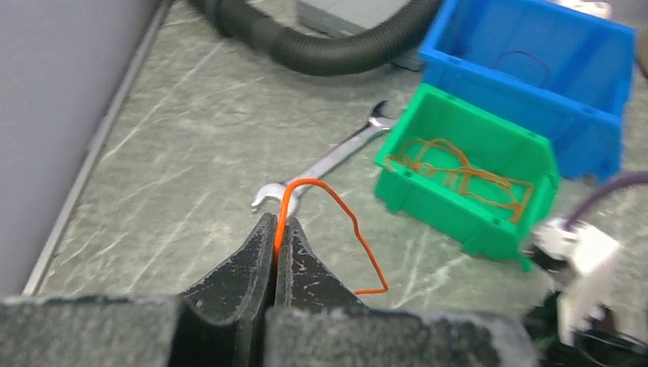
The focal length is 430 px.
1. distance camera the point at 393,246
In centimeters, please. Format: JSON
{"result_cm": 45.8}
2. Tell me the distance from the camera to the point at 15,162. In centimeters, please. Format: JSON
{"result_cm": 40.1}
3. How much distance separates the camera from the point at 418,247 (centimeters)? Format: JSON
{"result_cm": 45.9}
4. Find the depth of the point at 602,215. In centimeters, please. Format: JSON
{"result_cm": 49.5}
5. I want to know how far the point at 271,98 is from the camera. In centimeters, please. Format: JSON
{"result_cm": 54.0}
